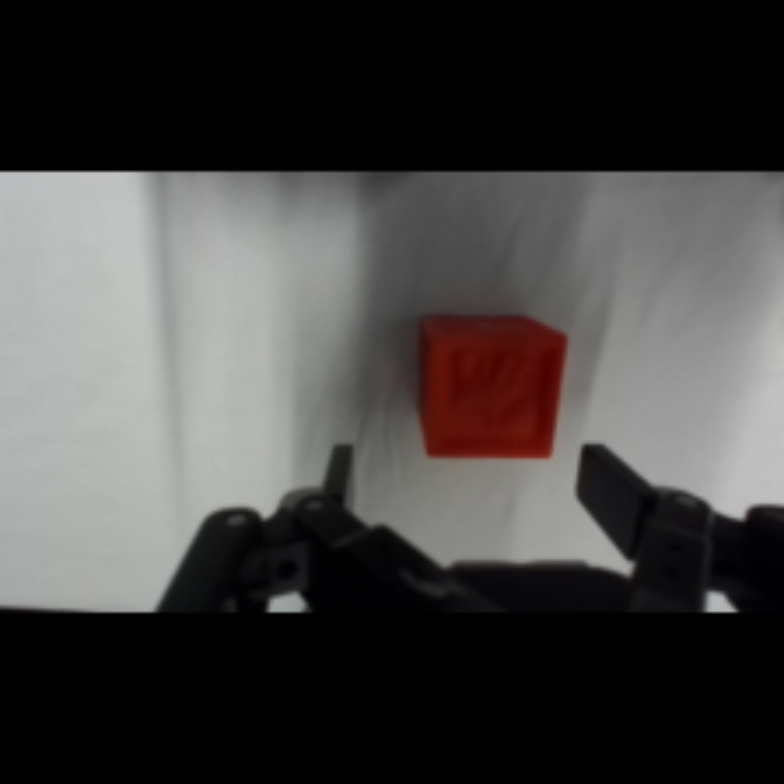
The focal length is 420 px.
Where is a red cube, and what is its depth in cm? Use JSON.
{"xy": [491, 386], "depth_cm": 17.7}
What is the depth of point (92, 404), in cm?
23.6
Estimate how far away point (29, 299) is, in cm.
21.8
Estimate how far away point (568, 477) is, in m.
0.245
